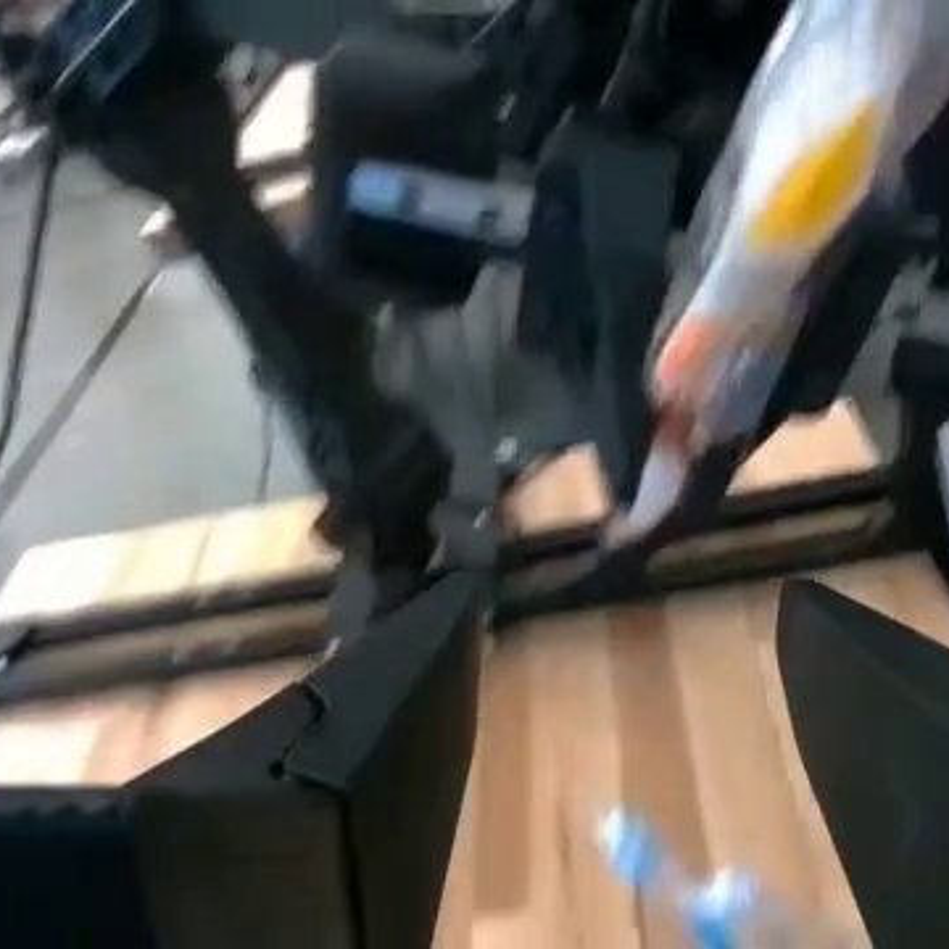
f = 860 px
> Distance the end effector must still advance to come level with the bottle caps @ 631,855? (in inches) No need to be exact.
11 inches
